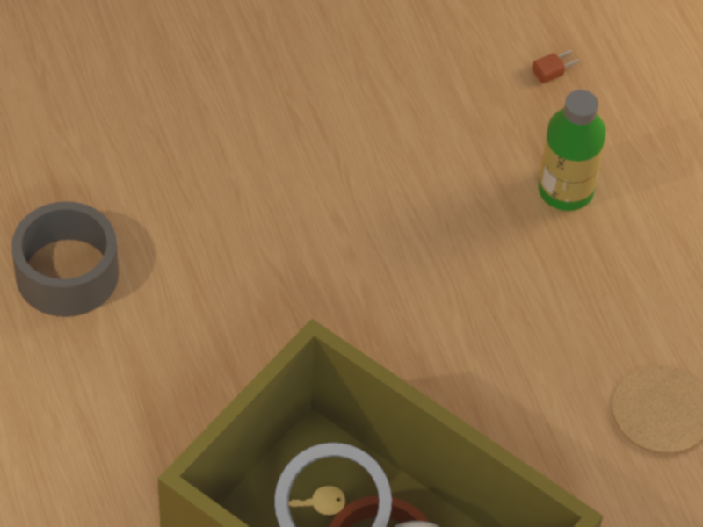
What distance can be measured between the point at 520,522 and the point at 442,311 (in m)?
0.255

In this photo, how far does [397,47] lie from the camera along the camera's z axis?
2.428m

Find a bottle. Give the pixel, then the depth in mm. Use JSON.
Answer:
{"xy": [572, 153], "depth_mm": 2250}

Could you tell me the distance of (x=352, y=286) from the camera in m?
2.266

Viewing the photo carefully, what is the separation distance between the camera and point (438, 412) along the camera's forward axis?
6.736 ft

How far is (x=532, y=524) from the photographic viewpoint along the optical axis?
2066 mm

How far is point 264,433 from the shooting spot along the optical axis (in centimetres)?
212.5

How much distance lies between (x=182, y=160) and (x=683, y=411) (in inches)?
20.71

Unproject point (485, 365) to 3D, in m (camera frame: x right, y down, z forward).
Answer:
(0.120, 0.091, 2.223)

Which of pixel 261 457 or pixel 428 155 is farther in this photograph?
pixel 428 155

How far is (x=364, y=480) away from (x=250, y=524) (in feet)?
0.351

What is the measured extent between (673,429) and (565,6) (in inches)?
19.38

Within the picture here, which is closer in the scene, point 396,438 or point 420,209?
point 396,438

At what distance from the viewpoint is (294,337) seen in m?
2.090

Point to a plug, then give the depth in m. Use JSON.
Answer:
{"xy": [551, 67], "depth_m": 2.400}

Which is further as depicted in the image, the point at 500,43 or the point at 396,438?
the point at 500,43

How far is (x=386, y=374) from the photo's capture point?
207.2 cm

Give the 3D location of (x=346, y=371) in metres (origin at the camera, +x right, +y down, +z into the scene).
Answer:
(-0.004, 0.091, 2.098)

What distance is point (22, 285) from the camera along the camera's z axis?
222.6cm
